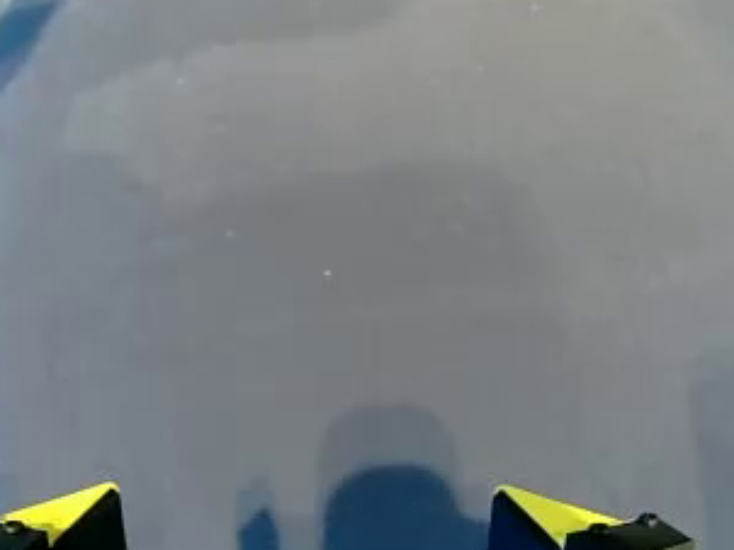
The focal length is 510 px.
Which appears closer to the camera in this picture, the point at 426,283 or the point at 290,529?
the point at 290,529

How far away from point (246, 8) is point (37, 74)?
194 mm

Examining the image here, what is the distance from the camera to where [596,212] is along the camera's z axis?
0.285 meters

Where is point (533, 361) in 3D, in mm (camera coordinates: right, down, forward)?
(89, 44, 259)

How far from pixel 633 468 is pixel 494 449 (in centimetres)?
8.2

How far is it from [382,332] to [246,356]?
0.243 feet

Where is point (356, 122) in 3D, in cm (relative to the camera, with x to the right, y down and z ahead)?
(-0.6, -9.6, 31.2)

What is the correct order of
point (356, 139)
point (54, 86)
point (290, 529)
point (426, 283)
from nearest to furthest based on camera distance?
point (290, 529), point (426, 283), point (356, 139), point (54, 86)

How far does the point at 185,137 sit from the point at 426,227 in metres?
0.169

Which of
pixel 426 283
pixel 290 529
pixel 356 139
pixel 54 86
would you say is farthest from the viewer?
pixel 54 86

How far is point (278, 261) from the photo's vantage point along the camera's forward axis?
0.284 meters

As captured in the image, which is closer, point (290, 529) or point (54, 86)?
point (290, 529)

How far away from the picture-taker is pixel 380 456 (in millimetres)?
246

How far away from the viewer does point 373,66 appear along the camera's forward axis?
32.8 cm

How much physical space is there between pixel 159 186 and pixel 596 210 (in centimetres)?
27.2

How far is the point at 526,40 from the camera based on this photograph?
0.332 m

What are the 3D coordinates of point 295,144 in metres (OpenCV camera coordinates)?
(-0.043, -0.081, 0.309)

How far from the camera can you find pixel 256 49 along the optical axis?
34.0 cm

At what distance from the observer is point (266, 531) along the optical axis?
0.235 meters

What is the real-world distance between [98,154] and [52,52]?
0.154 meters

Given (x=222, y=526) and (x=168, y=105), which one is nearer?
(x=222, y=526)

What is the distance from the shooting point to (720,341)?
0.838 feet

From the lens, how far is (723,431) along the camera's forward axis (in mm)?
238
